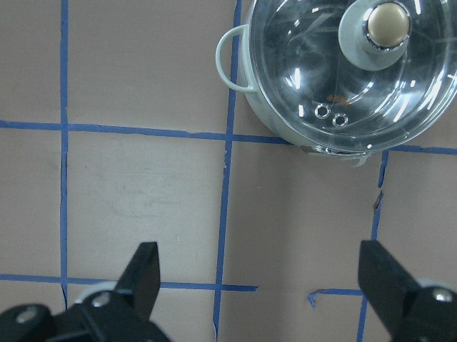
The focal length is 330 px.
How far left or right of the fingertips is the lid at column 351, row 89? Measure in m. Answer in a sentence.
The TCP must translate sideways to align with the lid at column 351, row 89, by 0.138 meters to the right.
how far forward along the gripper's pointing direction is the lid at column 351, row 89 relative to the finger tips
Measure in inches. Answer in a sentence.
Only counting the approach direction, the lid at column 351, row 89 is forward of the fingertip plane by 12.3 inches.
